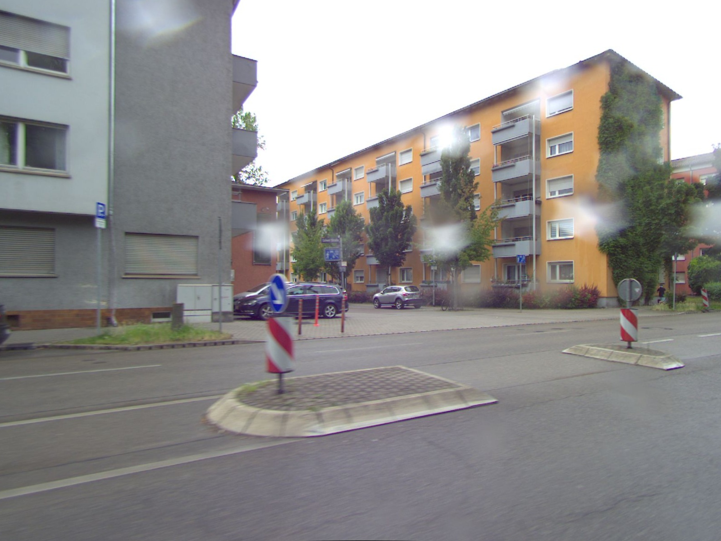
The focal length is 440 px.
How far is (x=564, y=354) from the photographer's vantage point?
8.56 meters

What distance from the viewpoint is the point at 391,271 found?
44.3 m

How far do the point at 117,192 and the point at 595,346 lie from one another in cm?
1452

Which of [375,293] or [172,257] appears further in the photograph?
[375,293]

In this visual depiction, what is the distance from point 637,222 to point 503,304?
11.4m

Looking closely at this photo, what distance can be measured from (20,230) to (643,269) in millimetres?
33649

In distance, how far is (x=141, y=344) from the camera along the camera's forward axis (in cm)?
1026

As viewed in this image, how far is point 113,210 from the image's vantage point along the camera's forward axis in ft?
48.2

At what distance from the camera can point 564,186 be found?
29990 mm

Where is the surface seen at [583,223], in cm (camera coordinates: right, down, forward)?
(1450, -292, 2865)

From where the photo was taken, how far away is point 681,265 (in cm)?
4389

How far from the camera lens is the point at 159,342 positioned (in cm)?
1076

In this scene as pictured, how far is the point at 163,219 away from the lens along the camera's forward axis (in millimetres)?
15402

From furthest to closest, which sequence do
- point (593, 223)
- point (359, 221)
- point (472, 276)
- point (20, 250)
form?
1. point (359, 221)
2. point (472, 276)
3. point (593, 223)
4. point (20, 250)

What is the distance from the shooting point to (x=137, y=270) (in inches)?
596

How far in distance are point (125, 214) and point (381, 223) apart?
27035 millimetres

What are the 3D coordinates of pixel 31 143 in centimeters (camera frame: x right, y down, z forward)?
(-1262, -470, 1725)

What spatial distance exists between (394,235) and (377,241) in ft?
5.39

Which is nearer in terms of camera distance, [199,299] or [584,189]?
[199,299]

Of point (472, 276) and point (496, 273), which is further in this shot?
point (472, 276)

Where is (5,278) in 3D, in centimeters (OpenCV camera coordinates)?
(-1048, 24, 1324)

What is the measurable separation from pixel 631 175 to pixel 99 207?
30758 millimetres

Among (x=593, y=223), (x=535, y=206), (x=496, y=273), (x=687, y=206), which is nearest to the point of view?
(x=687, y=206)
